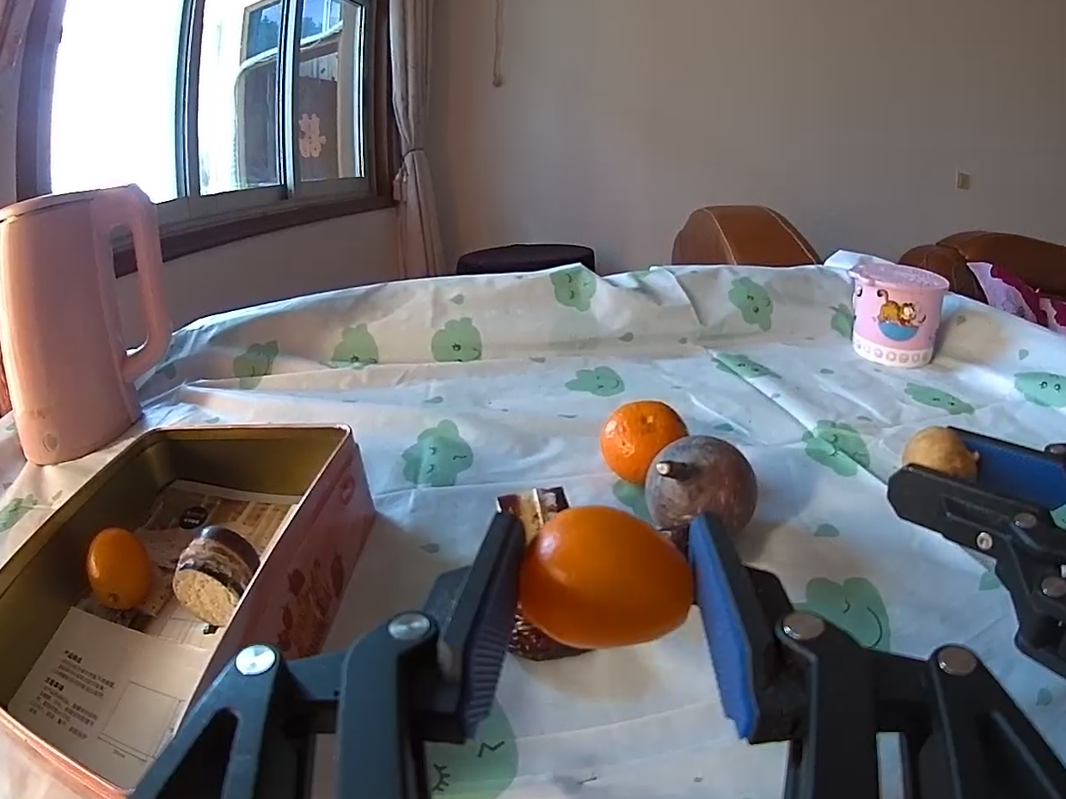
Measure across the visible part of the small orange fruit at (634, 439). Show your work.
Physical size ~ 4.4 cm
Opposite edges: (610, 468), (666, 405)
Size in pixels = sqrt((666 - 610)**2 + (468 - 405)**2) = 84 px
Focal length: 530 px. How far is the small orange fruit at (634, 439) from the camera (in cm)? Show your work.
Distance = focal length * physical size / size in pixels = 530 * 4.4 / 84 = 27.8 cm
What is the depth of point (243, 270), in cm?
127.8
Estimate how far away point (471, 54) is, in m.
2.204
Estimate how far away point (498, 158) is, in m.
2.421
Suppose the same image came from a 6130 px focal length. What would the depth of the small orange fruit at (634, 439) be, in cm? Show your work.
Distance = focal length * physical size / size in pixels = 6130 * 4.4 / 84 = 321.1 cm
